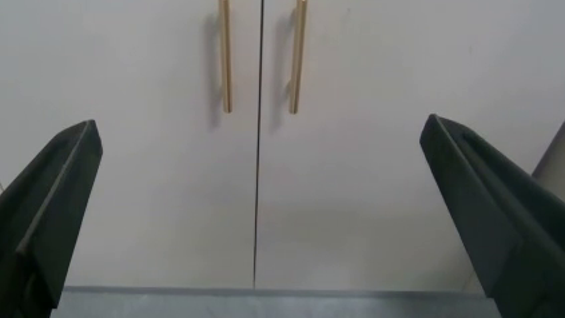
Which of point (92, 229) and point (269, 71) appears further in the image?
point (92, 229)

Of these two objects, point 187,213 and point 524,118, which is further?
point 187,213

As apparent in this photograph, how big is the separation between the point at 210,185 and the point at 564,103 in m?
0.496

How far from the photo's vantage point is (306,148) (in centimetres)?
62.2

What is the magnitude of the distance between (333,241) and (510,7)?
45.1 cm

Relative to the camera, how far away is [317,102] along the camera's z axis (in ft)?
1.854

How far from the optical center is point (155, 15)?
46.2 cm

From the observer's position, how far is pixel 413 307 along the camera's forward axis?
3.308 feet

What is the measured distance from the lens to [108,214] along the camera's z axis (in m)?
0.690

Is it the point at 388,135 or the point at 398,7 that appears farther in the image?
the point at 388,135

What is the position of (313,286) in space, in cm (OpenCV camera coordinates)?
(5.9, 25.6, 88.1)

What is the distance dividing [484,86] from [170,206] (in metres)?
0.482

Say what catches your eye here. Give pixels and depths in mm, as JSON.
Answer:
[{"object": "cupboard doors", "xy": [139, 107], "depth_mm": 549}]

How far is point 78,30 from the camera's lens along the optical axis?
0.465m

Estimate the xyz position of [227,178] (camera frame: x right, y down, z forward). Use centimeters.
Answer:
(-8.4, 2.9, 65.1)

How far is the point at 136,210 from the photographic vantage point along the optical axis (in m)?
0.687

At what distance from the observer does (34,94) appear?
520mm

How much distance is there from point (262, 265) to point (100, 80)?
1.533 feet
